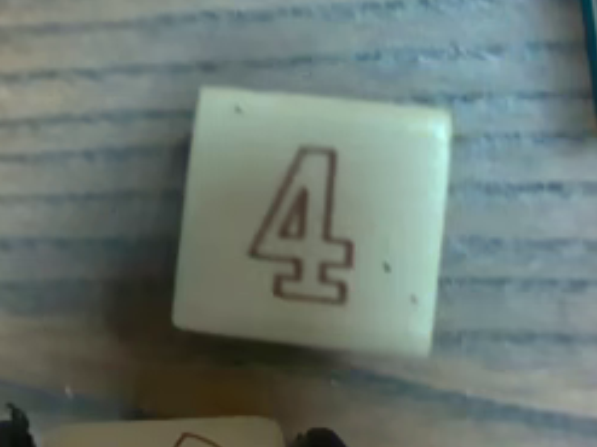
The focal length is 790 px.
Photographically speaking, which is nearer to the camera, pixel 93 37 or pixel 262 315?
pixel 262 315

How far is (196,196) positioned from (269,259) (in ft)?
0.037

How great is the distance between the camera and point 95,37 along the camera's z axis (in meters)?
0.123

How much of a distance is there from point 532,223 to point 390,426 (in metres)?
0.038

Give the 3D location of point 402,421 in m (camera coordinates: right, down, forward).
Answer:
(0.015, 0.030, 0.125)

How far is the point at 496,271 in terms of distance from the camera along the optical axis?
4.91 inches

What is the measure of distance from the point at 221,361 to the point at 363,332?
37mm

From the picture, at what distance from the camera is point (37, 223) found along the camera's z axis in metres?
0.123

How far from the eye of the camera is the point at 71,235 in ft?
0.404

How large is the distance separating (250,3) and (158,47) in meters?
0.016

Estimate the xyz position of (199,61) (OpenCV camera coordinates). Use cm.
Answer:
(-1.6, -2.6, 12.3)

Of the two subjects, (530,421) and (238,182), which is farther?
(530,421)

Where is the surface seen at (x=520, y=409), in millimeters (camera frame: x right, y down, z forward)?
(33, 28, 125)

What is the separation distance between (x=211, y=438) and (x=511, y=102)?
0.227ft

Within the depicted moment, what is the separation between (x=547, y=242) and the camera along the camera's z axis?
12.5 centimetres

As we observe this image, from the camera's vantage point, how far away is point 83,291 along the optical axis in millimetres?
123

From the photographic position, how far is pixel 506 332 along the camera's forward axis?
0.410ft

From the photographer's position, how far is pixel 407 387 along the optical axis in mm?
125

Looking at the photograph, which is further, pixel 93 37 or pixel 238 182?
pixel 93 37

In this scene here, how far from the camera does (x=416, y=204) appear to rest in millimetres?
93
